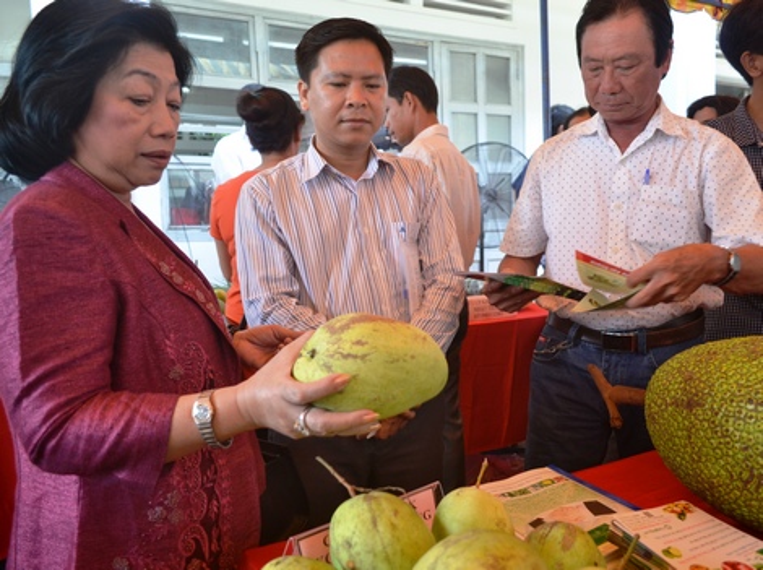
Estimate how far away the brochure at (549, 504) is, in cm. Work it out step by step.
Edge pixels: (483, 487), (609, 524)
Real size ≈ 23.6 cm
Size in pixels = sqrt((609 - 483)^2 + (524 - 487)^2) = 131 px
Focal length ≈ 660 px
Depth = focal length * real size / size in pixels = 660 * 23.6 / 131 = 118.9 cm
